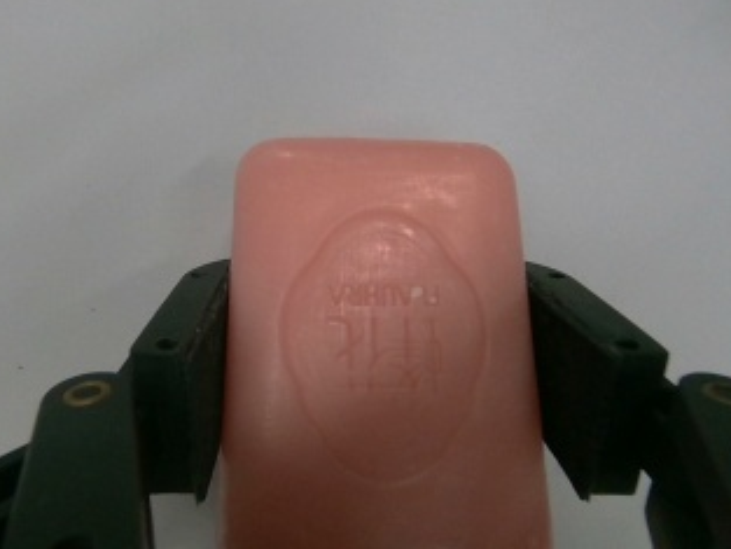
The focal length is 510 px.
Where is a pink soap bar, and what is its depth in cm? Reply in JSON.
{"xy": [381, 440], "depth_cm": 7.5}
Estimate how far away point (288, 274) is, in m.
0.08
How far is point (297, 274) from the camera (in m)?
0.08
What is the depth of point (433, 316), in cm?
7.9
